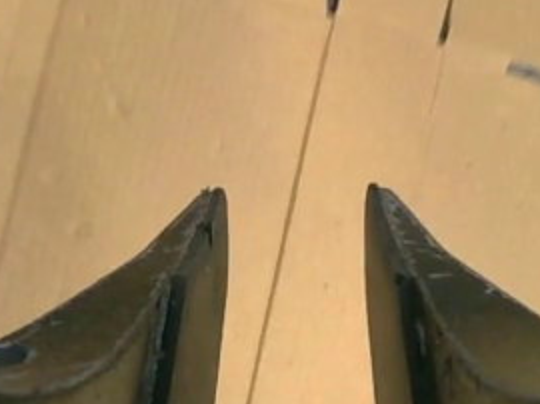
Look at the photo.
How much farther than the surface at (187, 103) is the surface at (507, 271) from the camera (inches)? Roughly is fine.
about 2 inches

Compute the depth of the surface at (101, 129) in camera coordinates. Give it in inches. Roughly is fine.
about 10 inches

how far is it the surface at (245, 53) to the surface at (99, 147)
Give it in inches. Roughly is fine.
about 2 inches

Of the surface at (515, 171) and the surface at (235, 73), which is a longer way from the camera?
the surface at (515, 171)

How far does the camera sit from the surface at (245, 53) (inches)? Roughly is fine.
about 10 inches

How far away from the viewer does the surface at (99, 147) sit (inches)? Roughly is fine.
about 10 inches

